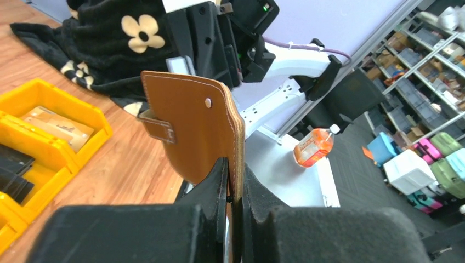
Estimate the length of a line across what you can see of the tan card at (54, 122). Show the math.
True size ≈ 13.5 cm
Edges: (33, 109), (86, 141)
Apparent size = √((86 − 33)² + (141 − 109)²) = 62 px
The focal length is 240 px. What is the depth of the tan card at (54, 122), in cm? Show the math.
Depth = focal length × true size / apparent size = 240 × 13.5 / 62 = 52.3 cm
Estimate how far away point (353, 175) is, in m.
3.050
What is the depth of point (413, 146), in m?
3.753
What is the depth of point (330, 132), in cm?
87.5
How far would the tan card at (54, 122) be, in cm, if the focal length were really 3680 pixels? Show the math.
Depth = focal length × true size / apparent size = 3680 × 13.5 / 62 = 801.3 cm
